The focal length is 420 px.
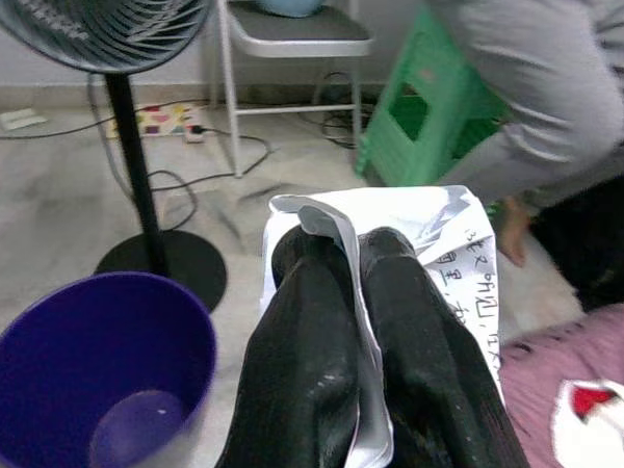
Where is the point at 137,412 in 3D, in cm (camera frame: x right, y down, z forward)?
(-31.9, 32.6, 78.4)

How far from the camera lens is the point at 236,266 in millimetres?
1022

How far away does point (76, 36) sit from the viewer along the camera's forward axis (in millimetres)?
484

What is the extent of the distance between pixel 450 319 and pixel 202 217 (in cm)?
109.9

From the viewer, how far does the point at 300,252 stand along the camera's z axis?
0.083 m

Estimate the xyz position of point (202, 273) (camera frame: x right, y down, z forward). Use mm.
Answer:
(-254, 91, 986)

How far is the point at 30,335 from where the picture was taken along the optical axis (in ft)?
1.940

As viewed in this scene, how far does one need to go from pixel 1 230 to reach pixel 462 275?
1.198 meters

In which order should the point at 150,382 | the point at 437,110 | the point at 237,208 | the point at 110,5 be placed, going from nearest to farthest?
the point at 110,5
the point at 150,382
the point at 437,110
the point at 237,208

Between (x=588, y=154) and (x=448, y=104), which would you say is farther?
(x=448, y=104)

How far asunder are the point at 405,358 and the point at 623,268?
3.759 ft

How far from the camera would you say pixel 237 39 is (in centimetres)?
103.7

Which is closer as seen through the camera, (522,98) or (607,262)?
(522,98)

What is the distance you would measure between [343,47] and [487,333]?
1078 millimetres

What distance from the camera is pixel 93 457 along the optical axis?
2.395 ft

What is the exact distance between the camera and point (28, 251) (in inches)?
38.86

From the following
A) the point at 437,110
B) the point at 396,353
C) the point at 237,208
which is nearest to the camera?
the point at 396,353

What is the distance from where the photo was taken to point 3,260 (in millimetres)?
963

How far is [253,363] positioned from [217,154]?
1297 millimetres

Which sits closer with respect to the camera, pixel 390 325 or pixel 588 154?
pixel 390 325

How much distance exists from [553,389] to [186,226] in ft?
2.944

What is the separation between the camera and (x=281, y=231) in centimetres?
10.3

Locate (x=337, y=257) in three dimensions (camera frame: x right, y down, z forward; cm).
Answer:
(0.5, 0.4, 7.7)
